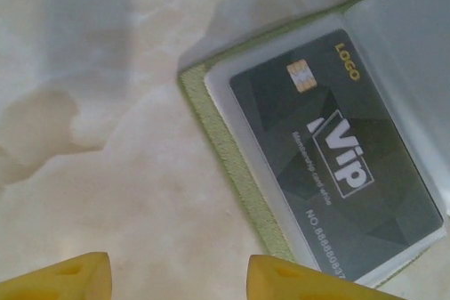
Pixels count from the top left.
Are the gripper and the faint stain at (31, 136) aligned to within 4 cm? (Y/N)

N

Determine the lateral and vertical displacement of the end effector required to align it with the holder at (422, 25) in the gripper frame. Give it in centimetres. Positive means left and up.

-10.7, 5.2

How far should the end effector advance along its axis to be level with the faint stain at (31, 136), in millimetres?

37

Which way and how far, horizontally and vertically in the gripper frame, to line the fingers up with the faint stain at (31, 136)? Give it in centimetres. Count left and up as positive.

5.0, 2.2

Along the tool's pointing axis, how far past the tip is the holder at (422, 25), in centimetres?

9.1

